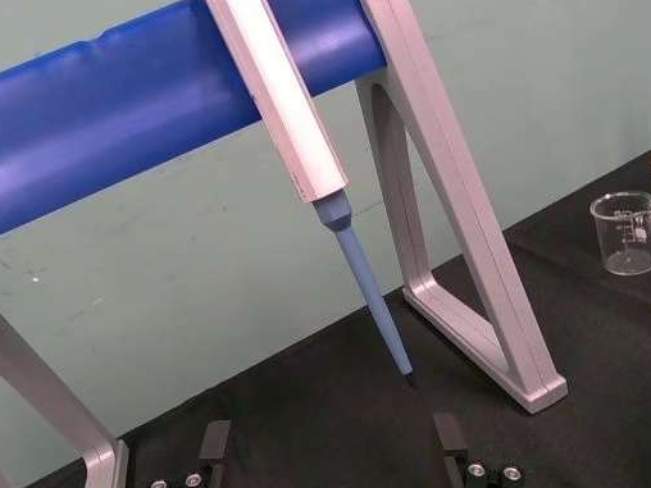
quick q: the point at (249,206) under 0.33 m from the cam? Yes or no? no
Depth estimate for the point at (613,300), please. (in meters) Maybe 0.321 m.
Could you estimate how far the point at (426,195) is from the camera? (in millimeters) Depth: 775 mm.
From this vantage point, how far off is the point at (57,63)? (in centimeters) About 23.6 cm from the camera.
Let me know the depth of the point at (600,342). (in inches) The point at (600,342) sits about 11.7 in away.
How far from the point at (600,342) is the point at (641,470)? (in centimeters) approx 8.8 cm
